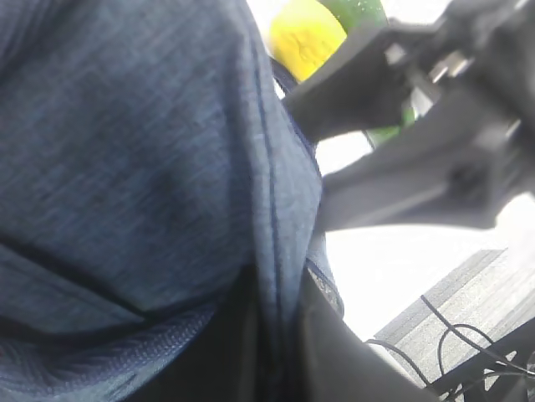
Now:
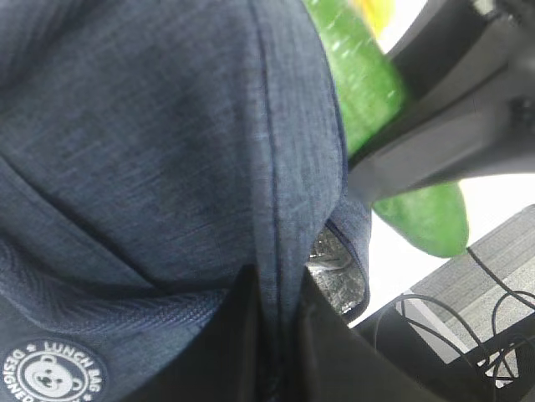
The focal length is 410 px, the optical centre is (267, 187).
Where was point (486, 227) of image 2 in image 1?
[440, 276]
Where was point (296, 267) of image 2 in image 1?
moved
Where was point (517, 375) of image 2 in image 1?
out of view
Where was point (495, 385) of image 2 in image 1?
out of view
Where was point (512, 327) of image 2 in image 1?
[460, 367]
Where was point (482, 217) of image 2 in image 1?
[436, 267]
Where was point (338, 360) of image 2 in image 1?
on the gripper
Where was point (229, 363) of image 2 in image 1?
on the gripper
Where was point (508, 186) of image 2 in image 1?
[459, 235]
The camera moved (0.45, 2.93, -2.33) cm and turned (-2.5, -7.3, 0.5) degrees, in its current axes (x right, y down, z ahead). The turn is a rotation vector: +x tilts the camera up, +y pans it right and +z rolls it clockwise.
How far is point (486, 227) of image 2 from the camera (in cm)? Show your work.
Same point in image 1: (440, 276)
Lens distortion: small
Corrected for the turn = (440, 276) rotated by (2.5, 7.3, -0.5) degrees = (504, 261)
Parallax in y = 261 - 227 = 34 px
Pixels from centre = 261 - 187 = 74 px
Depth = (focal length * move down - pixels from centre * move ahead) / parallax = (410 * 2.93 - 74 * (-2.33)) / 34 = (1201.3 - (-172.42)) / 34 = 1373.72 / 34 = 40.4 cm
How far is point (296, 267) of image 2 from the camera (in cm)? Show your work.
Same point in image 1: it moved, so can't triangulate
Depth by eye ≈ 9.7 cm
